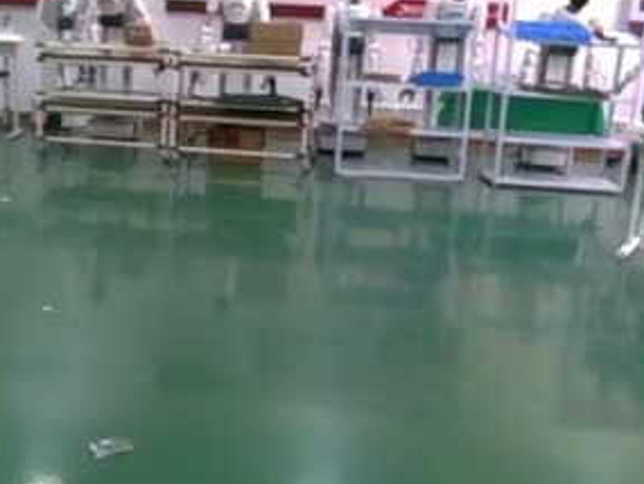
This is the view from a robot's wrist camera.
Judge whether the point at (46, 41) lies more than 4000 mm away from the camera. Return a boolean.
True
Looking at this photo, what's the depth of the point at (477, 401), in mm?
2975 mm.
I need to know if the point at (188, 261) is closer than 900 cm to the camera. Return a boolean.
True
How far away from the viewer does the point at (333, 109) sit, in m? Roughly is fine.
7.22 m.
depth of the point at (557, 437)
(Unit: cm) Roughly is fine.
276 cm.
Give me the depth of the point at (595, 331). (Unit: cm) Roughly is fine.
386 cm.
